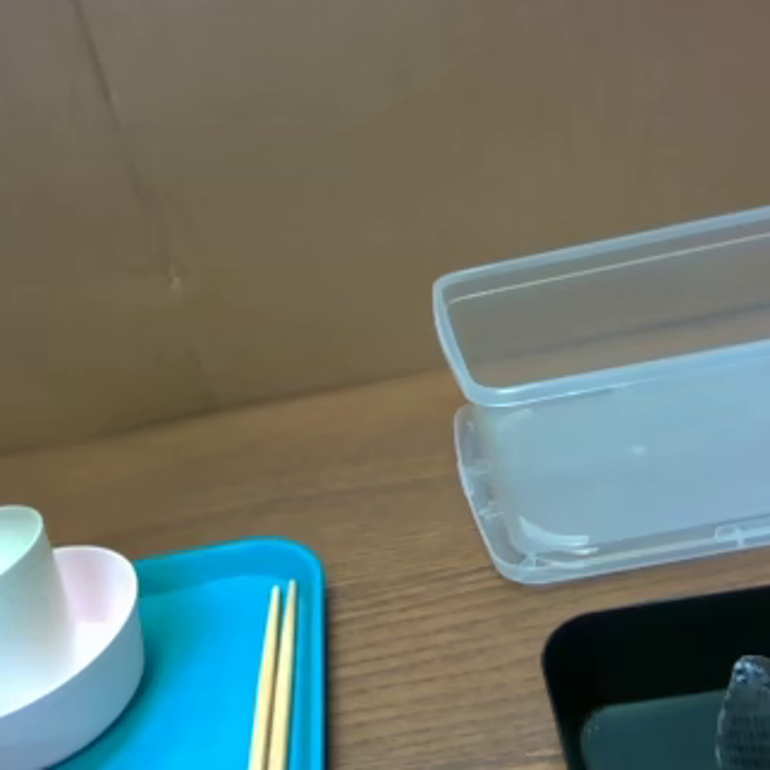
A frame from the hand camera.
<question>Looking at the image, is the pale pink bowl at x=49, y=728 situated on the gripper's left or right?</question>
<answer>Left.</answer>
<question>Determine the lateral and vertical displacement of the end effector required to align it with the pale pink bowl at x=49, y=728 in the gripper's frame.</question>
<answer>4.8 in left and 7.0 in down.</answer>
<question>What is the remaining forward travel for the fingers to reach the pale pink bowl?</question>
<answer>About 6.3 in.</answer>
